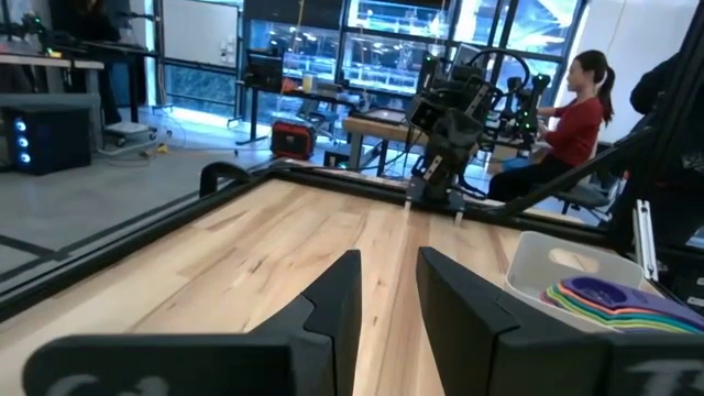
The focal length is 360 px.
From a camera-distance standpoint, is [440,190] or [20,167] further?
[20,167]

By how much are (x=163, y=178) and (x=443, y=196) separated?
269.5cm

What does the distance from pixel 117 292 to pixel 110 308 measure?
2.5 centimetres

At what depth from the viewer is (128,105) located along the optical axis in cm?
360.7

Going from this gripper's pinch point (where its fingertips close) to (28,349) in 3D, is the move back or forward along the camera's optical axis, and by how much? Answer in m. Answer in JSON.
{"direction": "forward", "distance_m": 0.164}

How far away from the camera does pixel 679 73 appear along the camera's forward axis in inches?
23.38

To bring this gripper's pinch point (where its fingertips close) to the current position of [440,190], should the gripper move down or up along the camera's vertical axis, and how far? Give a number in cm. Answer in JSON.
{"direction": "up", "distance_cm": 4.0}

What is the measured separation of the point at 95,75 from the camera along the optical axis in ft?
9.970

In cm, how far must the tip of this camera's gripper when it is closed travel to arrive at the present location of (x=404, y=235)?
47.9

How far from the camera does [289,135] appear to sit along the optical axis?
304.7 centimetres

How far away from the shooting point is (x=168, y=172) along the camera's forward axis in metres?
2.966

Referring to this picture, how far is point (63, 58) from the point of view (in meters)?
2.606

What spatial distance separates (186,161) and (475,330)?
3.588 metres

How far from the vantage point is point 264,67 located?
3531mm

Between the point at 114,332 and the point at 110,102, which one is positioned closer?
the point at 114,332

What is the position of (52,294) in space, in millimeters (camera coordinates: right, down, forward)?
(-286, 87, 332)

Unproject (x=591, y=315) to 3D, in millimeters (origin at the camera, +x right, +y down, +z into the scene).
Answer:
(226, 109, 337)

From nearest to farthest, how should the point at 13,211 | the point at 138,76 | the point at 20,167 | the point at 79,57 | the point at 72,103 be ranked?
1. the point at 13,211
2. the point at 20,167
3. the point at 72,103
4. the point at 79,57
5. the point at 138,76

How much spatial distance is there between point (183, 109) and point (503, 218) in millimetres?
4253

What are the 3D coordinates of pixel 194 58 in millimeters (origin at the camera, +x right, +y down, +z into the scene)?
(-1745, -1546, 3831)

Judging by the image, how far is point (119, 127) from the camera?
3.241m

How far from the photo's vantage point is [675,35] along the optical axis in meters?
2.703

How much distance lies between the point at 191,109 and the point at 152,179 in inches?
62.86

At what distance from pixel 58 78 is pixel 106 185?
116.3 centimetres

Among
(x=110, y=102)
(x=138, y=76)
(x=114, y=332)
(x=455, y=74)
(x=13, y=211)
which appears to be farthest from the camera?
(x=138, y=76)

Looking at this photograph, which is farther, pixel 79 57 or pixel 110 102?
pixel 110 102

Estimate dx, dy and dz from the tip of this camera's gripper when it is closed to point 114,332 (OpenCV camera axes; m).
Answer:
(-0.216, 0.093, 0.192)
